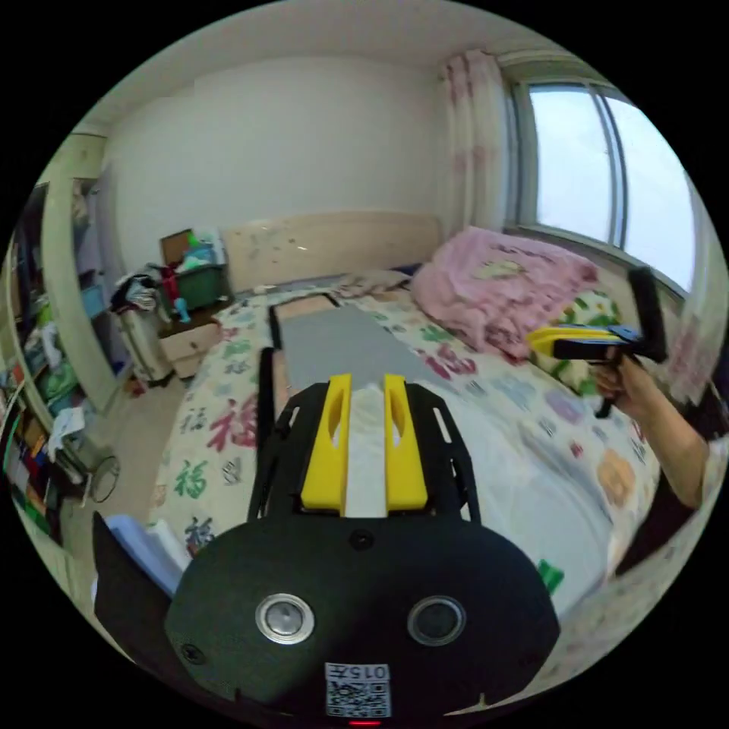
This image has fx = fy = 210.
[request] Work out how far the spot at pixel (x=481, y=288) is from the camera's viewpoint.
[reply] 0.977 m
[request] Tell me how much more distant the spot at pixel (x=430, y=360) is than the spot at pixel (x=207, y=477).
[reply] 0.383 m
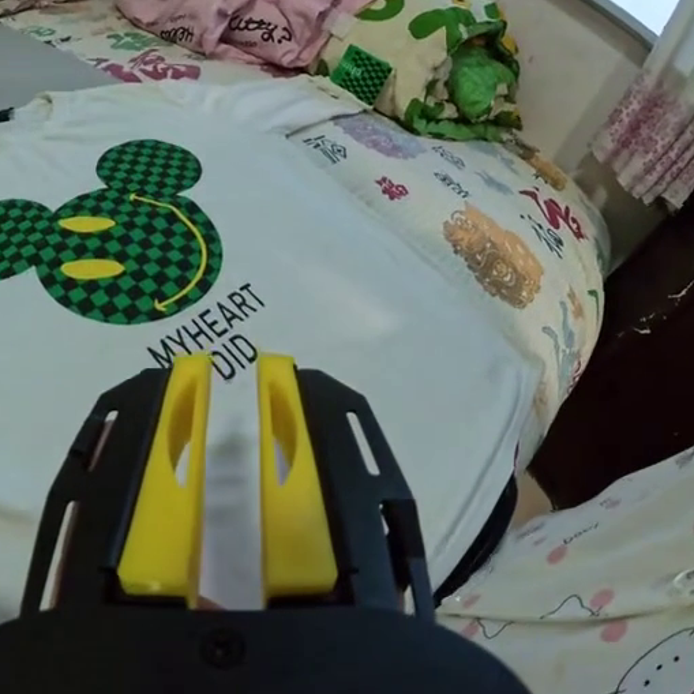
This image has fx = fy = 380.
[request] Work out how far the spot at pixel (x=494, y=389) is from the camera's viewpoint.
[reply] 0.447 m
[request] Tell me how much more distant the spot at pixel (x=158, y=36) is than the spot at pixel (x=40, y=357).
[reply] 0.517 m
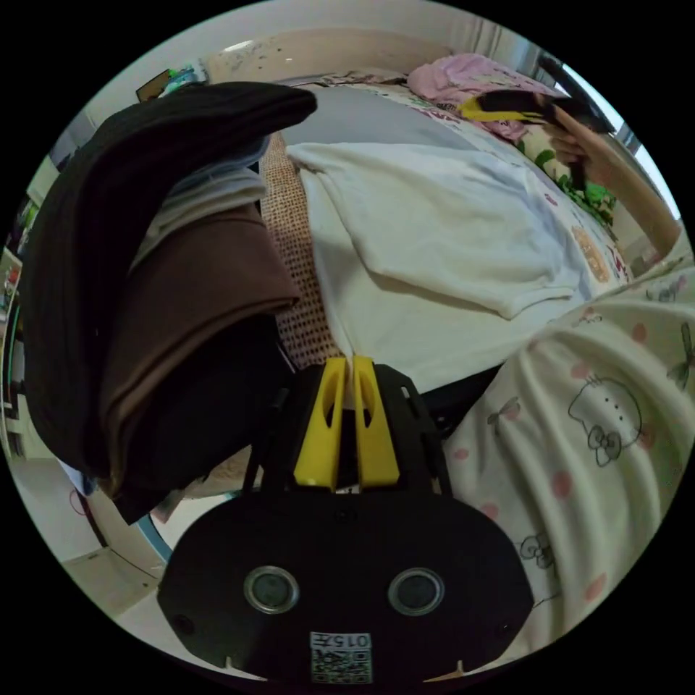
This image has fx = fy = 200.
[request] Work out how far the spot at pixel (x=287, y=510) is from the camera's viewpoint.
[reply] 0.047 m
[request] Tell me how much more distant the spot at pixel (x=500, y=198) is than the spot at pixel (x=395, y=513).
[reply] 0.208 m
